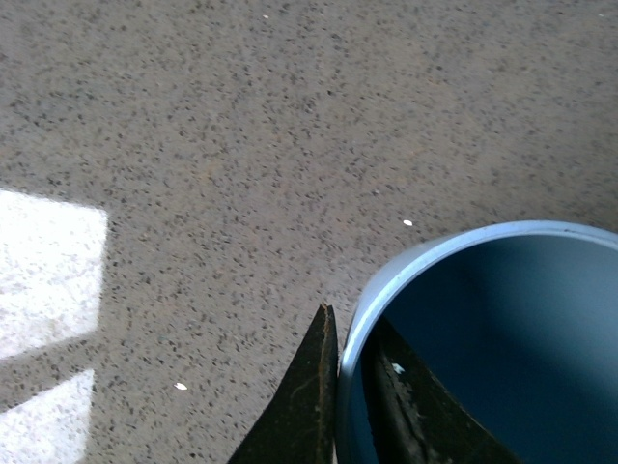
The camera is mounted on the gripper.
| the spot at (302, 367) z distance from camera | 7.3 cm |
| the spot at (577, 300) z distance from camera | 11.1 cm |
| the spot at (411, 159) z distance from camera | 18.5 cm |
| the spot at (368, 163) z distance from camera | 18.5 cm |
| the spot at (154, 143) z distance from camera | 18.5 cm |
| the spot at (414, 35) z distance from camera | 19.1 cm |
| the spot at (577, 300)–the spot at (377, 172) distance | 9.9 cm |
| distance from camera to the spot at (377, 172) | 18.4 cm |
